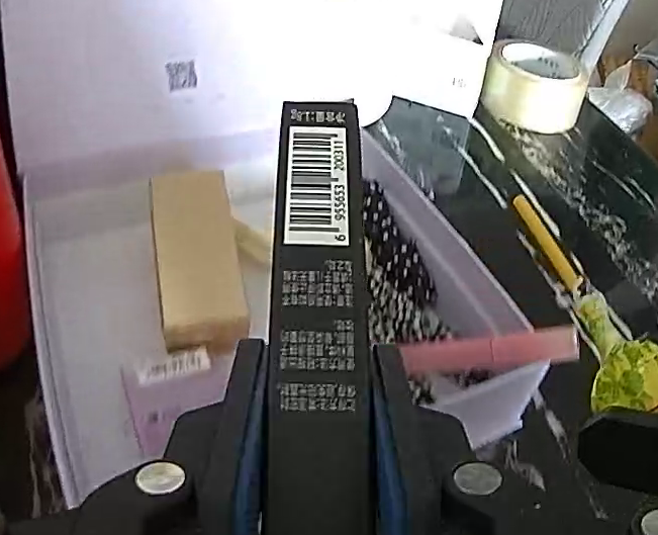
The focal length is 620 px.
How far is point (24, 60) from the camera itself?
0.339 meters

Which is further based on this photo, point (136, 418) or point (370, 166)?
point (370, 166)

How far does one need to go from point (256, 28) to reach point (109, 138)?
4.89 inches

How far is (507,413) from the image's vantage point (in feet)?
0.965

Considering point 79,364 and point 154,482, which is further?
point 79,364

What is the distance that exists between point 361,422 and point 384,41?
41.8 cm

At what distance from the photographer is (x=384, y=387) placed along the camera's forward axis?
0.343 feet

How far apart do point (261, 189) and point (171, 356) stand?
15.3cm

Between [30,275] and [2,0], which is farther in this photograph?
[2,0]

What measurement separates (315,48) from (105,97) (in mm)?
147

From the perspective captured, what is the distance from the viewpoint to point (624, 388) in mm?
124

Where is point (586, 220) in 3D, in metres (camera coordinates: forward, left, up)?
(0.451, -0.200, 0.032)

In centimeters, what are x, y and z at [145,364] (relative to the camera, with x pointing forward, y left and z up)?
(30.1, 9.2, -5.0)

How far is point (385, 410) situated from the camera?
101 millimetres

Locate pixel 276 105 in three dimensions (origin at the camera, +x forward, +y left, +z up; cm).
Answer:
(39.4, 3.4, 10.5)

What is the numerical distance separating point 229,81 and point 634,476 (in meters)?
0.341

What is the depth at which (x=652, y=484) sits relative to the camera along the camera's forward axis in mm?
110

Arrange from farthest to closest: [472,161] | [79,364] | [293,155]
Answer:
[472,161] → [79,364] → [293,155]

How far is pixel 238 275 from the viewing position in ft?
1.047

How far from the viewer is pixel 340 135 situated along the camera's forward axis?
0.455ft

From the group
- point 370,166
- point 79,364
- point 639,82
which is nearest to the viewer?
point 79,364

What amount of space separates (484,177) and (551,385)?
0.660ft

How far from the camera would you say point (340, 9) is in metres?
0.427
